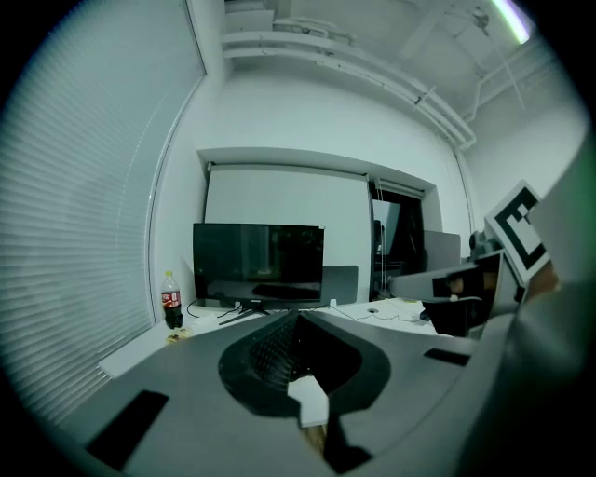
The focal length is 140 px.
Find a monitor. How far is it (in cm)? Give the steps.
Pixel: (259, 263)
Opposite edges: (256, 302), (258, 223)
Apparent span = √((258 − 256)² + (302 − 223)²) = 79 px
Actual span ≈ 37.1 cm
Distance from the camera = focal length × actual span ÷ apparent span = 140 × 37.1 ÷ 79 = 65.7 cm
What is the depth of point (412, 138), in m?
1.104
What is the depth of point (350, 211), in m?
1.073
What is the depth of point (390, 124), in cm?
107.1
